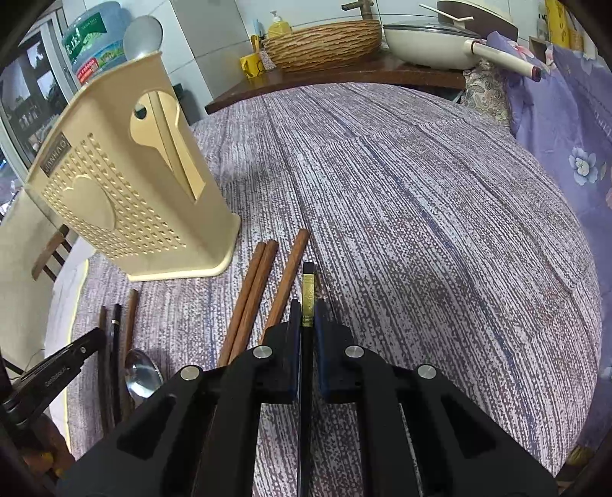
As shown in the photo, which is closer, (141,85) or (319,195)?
(141,85)

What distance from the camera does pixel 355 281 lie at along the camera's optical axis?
0.14 meters

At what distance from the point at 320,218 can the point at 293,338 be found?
0.360 feet

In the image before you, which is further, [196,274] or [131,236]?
[196,274]

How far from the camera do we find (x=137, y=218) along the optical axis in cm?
11.9

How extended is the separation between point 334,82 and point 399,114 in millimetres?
334

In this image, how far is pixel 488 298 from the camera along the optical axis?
10.7 cm

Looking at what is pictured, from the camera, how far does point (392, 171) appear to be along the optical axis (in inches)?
7.54

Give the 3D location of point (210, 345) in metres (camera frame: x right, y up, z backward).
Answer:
(-0.062, -0.064, -0.133)

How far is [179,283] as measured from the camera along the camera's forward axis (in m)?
0.17

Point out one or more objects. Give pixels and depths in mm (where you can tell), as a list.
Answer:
- woven basket [325,44]
- purple striped cloth [420,213]: 157 mm
- white pan [432,41]
- gold band [308,283]
- floral purple cloth [574,114]

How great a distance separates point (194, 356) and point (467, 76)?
0.73 m

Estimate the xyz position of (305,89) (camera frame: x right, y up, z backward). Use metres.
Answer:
(-0.003, 0.330, -0.413)

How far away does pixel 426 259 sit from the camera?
0.441ft

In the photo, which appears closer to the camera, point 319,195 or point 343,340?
point 343,340

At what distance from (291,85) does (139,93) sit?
0.57 meters

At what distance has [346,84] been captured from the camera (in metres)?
0.38

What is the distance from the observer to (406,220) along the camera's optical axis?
15.6 centimetres
